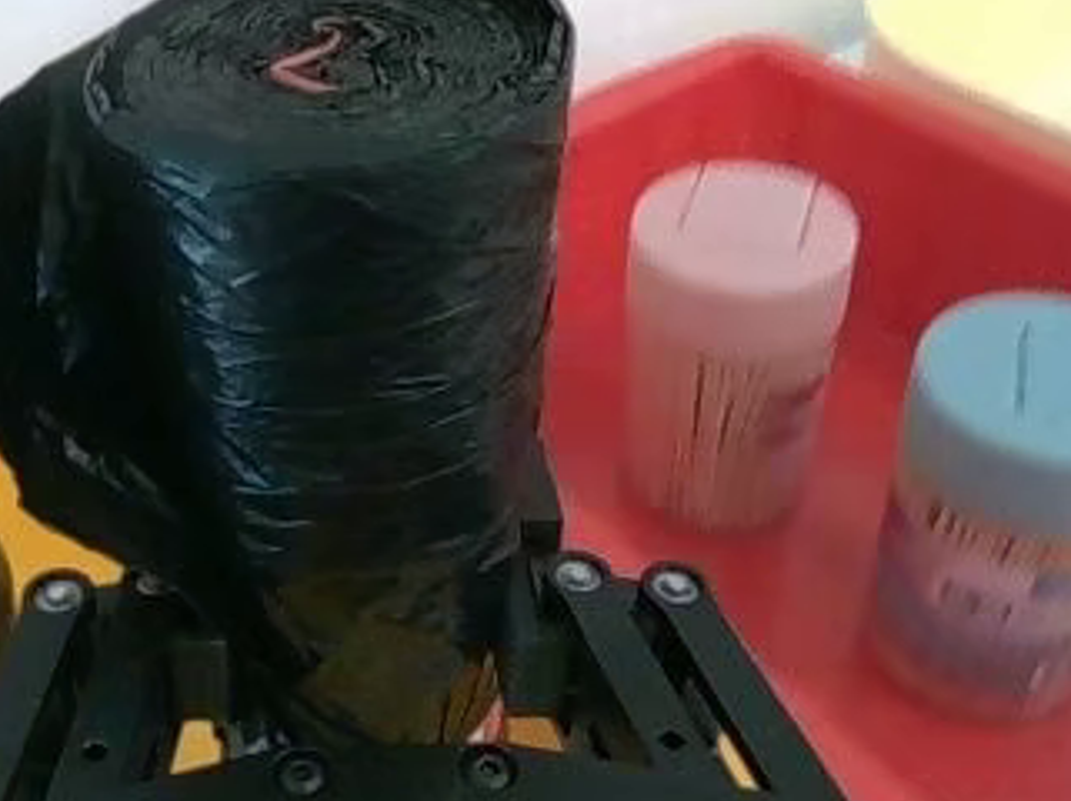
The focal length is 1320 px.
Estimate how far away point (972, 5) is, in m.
0.43
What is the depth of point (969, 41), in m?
0.44
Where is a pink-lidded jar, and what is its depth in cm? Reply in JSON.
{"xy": [739, 261], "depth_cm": 29.0}
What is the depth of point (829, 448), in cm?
35.7
